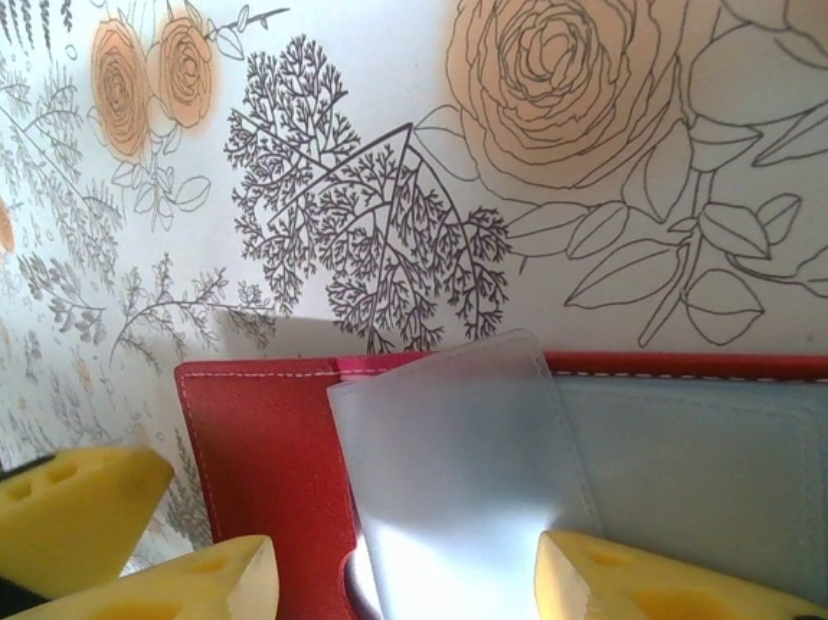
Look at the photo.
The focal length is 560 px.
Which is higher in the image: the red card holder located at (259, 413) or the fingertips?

the red card holder located at (259, 413)

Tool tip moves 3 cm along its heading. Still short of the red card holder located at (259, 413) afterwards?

yep

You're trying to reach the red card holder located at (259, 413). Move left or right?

left

